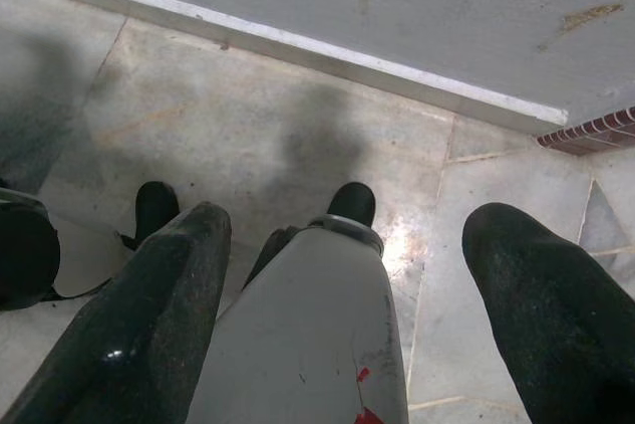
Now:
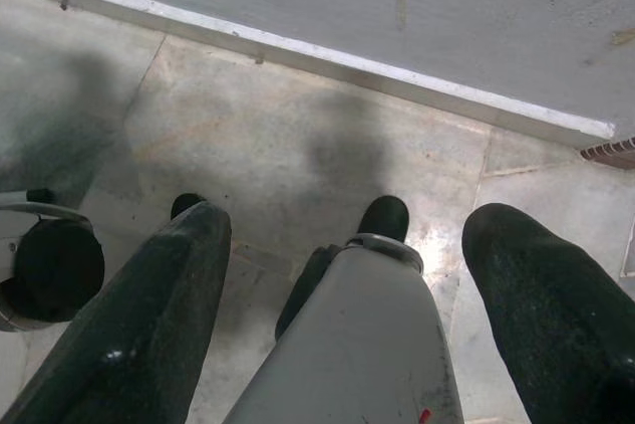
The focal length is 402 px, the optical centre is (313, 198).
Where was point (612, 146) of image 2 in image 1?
[565, 132]
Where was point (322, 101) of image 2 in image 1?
[289, 88]
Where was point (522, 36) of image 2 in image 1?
[479, 20]
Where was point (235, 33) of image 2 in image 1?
[199, 17]
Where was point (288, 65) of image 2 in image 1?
[254, 51]
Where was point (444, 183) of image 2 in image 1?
[410, 170]
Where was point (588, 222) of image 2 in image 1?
[544, 206]
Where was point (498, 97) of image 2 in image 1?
[459, 84]
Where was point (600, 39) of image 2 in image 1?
[551, 24]
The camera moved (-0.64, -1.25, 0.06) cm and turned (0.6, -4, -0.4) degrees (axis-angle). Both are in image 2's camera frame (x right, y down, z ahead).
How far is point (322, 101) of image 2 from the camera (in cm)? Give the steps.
Same point in image 1: (289, 88)
Lens distortion: small
With the camera's turn undone = (289, 88) rotated by (-0.6, 4, 0.4) degrees = (318, 93)
Parallax in y = 93 - 101 = -8 px, too small to triangulate
Depth by eye: about 61.6 cm
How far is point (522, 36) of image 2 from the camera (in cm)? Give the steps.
Same point in image 1: (479, 20)
Lens distortion: small
With the camera's turn undone = (479, 20) rotated by (-0.6, 4, 0.4) degrees = (513, 21)
Parallax in y = 21 - 36 = -15 px
Pixels from centre = 21 - 198 = -177 px
Depth = (focal length * move down - pixels from centre * move ahead) / parallax = (402 * (-1.25) - (-177) * 0.06) / (-15) = (-502.5 - (-10.62)) / (-15) = -491.88 / (-15) = 32.8 cm
